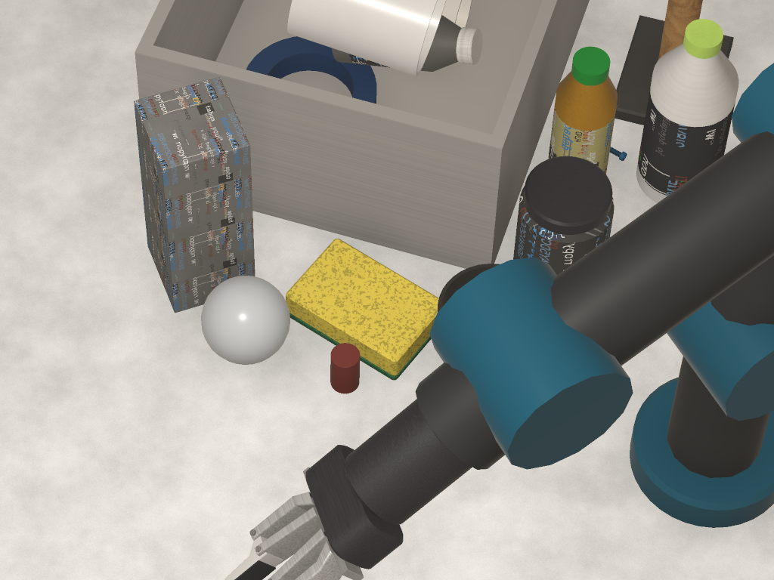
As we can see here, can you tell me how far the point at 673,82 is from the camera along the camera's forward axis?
6.703 feet

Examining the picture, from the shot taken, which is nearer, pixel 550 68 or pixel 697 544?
pixel 697 544

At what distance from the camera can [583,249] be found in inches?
80.26

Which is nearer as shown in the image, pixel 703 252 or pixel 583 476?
pixel 703 252

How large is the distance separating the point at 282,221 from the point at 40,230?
0.656ft

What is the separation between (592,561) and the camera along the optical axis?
1.961 metres

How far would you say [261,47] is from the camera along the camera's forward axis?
2237mm

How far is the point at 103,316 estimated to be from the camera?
207.9cm

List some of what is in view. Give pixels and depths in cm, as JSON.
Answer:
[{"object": "cylinder", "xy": [345, 368], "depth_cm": 201.0}, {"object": "bottle", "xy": [585, 109], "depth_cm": 207.1}]

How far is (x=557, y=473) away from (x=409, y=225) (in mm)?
242

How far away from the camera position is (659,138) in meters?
2.091

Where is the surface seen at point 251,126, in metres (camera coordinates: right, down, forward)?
(-0.108, -0.130, 2.047)

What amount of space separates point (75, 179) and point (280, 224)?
0.585 feet

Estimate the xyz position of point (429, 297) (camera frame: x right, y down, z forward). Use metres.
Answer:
(0.034, 0.006, 2.059)

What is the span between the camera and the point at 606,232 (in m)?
2.045

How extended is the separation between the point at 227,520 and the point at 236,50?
0.466 meters

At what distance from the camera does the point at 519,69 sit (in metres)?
2.014

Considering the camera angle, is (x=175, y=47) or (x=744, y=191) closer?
(x=744, y=191)
